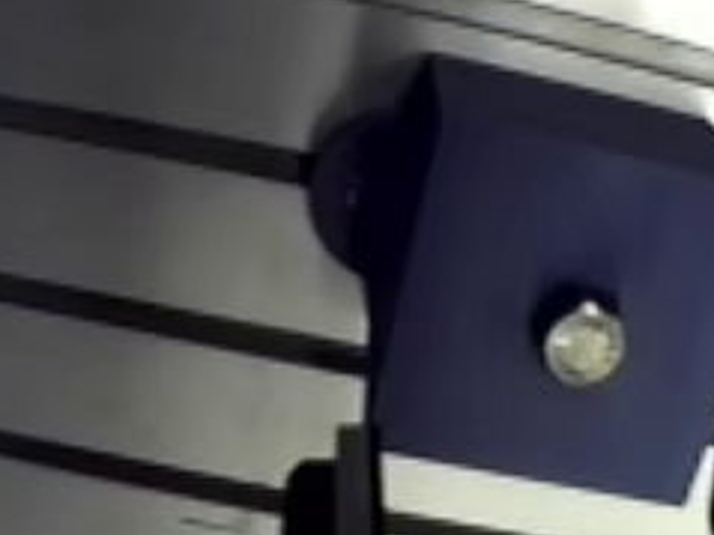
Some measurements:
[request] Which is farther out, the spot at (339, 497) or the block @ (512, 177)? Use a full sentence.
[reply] Between the spot at (339, 497) and the block @ (512, 177), the object deeper in the scene is the block @ (512, 177).
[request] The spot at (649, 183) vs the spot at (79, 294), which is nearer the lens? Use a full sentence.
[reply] Between the spot at (649, 183) and the spot at (79, 294), the one closer to the camera is the spot at (649, 183).
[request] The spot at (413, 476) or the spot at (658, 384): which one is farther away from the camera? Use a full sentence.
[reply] Depth comparison of the spot at (413, 476) and the spot at (658, 384): the farther is the spot at (413, 476).
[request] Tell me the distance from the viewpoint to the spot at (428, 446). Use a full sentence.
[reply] The image puts the spot at (428, 446) at a depth of 0.242 m.
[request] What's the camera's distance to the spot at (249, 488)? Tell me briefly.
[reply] The spot at (249, 488) sits 0.336 m from the camera.
